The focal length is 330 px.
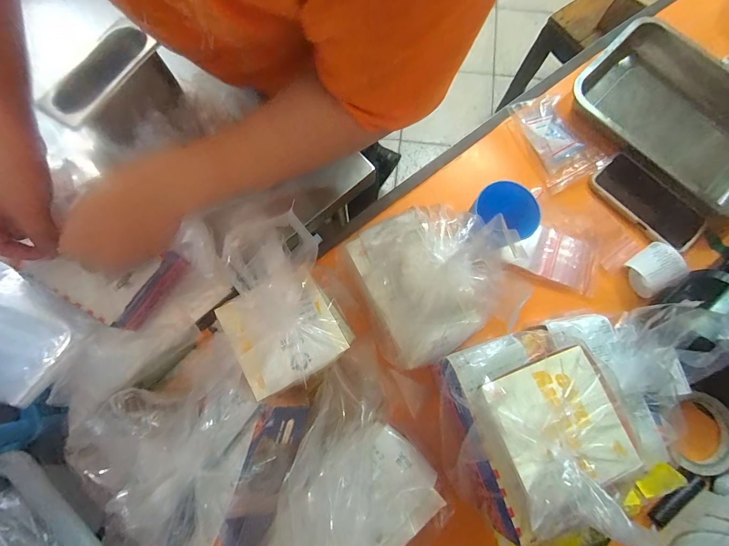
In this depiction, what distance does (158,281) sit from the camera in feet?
1.368

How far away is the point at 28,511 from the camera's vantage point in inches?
12.80

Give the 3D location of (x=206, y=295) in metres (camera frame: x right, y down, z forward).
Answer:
(-0.209, 0.030, 0.438)

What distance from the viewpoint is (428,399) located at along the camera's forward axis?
410mm

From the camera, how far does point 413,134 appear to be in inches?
57.22

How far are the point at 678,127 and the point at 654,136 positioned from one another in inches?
1.44

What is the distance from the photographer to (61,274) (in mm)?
385

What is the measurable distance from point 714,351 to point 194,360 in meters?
0.618

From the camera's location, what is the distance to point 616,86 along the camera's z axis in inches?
21.50

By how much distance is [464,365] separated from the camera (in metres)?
0.345

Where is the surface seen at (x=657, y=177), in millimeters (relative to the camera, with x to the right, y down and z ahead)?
(438, -143, 497)

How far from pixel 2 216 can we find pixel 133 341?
18.2cm

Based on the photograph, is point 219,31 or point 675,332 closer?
point 219,31

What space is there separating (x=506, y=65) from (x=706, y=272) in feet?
4.154

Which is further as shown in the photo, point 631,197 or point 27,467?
point 631,197

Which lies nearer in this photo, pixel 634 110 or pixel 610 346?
pixel 610 346

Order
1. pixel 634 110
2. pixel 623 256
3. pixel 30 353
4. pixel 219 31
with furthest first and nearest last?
pixel 634 110 > pixel 623 256 > pixel 30 353 > pixel 219 31

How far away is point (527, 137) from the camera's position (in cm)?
51.7

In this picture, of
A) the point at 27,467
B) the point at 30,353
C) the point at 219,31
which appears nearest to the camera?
the point at 219,31

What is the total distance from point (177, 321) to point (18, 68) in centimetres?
29.9

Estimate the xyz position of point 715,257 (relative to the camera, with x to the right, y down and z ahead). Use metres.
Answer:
(0.515, -0.022, 0.487)

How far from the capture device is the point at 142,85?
46.7cm

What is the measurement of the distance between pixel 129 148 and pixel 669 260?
760mm
